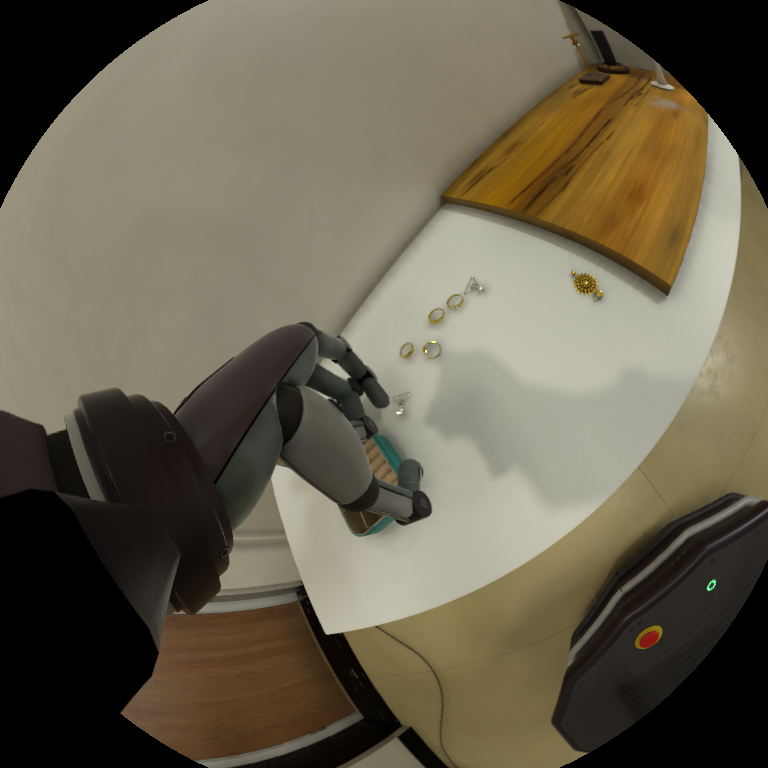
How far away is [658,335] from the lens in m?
0.122

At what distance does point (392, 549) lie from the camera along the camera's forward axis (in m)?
0.250

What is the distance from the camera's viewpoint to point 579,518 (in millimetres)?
141

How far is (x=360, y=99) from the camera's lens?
0.595 ft

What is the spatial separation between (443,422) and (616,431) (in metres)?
0.170

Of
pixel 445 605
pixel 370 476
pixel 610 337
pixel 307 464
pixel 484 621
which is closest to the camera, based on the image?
pixel 307 464

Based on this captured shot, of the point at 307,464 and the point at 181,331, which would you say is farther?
the point at 181,331

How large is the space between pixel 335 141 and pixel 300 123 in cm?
5.5

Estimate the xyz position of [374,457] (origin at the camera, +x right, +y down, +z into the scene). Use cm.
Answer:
(-1.1, 8.2, 27.7)

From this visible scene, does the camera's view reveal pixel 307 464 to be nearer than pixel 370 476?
Yes

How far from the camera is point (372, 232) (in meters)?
0.336

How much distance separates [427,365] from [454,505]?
15.6cm

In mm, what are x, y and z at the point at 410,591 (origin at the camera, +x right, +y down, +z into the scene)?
(30, 232, 217)

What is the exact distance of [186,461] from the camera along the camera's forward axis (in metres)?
0.042

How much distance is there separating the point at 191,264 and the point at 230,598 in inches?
47.20

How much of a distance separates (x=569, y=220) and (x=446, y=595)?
1.352 ft

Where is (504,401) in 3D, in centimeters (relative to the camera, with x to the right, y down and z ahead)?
(11.2, 1.6, 21.7)

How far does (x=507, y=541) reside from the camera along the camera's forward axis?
6.92 inches

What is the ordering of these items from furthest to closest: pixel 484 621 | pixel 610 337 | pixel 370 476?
pixel 484 621 > pixel 610 337 > pixel 370 476

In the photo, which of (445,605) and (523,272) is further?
(445,605)

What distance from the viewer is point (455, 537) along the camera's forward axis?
0.209 meters

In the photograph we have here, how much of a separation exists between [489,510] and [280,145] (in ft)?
1.526

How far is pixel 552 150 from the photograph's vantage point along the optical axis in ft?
0.642
